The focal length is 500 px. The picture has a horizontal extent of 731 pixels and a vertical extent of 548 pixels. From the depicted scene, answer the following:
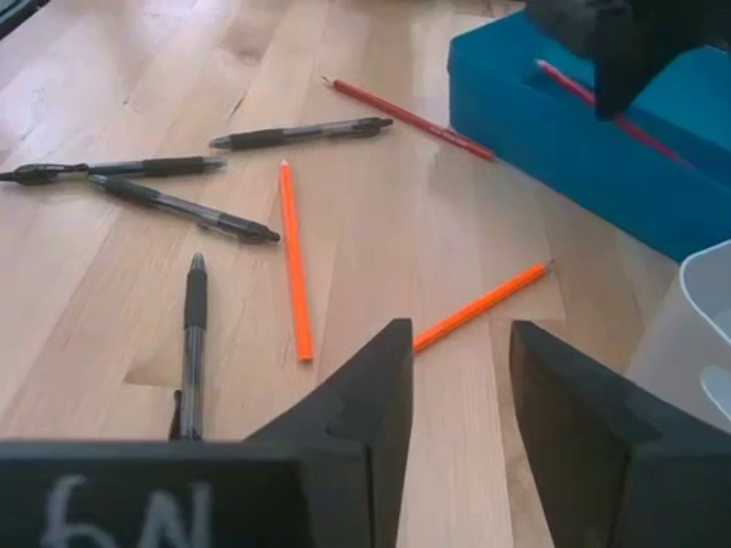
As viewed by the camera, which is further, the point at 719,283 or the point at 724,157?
the point at 724,157

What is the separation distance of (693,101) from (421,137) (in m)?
0.243

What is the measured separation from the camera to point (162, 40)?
1.612ft

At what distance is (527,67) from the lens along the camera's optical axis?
45.6 centimetres

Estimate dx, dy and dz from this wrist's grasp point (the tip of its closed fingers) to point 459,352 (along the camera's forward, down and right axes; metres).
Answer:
(0.162, 0.025, 0.032)

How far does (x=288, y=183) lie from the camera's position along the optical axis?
1.151ft

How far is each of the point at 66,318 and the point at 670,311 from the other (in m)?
0.304

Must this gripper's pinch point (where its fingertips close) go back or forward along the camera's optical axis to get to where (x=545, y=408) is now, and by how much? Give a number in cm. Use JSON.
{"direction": "back", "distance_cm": 2.6}

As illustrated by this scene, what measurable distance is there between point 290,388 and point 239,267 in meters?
0.089

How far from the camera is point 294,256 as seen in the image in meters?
0.308

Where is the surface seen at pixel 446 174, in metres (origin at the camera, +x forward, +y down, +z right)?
(0.372, -0.076, 0.062)

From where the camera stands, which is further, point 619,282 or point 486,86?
point 486,86

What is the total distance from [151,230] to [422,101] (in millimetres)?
252

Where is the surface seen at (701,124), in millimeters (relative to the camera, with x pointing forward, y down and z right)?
(406, -132, 295)

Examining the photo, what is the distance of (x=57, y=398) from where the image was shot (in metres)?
0.248

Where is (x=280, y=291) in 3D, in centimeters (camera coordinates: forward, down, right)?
(29.5, 1.0, -4.9)

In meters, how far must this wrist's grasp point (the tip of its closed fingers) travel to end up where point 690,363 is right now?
0.158

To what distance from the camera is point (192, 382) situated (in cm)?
25.0

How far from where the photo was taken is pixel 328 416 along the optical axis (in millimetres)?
65

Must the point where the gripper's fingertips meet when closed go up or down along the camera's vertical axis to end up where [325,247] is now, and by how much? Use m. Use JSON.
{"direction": "up", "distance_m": 0.035}

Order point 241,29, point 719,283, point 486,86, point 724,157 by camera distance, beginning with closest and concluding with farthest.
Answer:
point 719,283 < point 486,86 < point 724,157 < point 241,29

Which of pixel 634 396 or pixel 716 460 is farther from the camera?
pixel 634 396

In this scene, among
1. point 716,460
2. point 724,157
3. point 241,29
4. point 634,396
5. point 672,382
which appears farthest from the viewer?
point 241,29

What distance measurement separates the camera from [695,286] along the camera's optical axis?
9.17 inches

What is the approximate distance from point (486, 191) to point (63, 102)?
34.3cm

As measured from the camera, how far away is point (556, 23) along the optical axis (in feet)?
0.855

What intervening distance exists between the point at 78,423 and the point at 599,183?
0.334 metres
